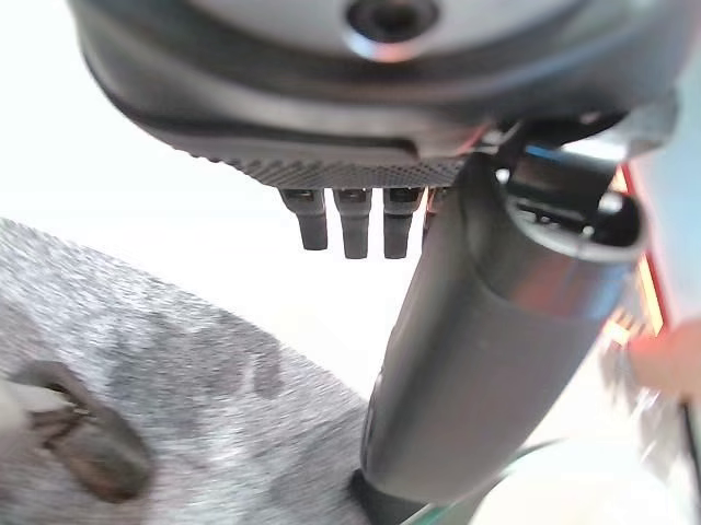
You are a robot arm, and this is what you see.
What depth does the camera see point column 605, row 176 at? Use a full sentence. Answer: In this image, the depth of point column 605, row 176 is roughly 47 millimetres.
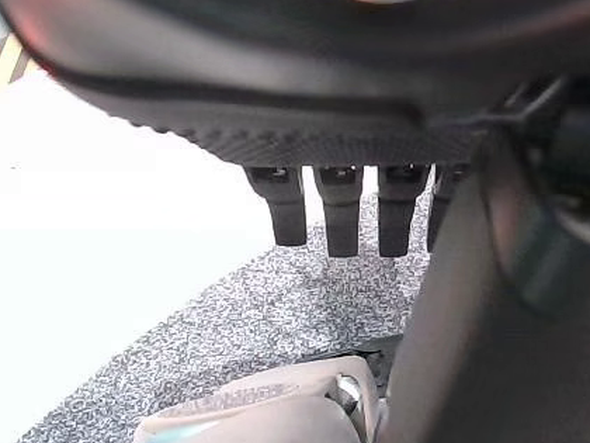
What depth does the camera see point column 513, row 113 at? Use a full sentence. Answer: In this image, the depth of point column 513, row 113 is roughly 61 millimetres.
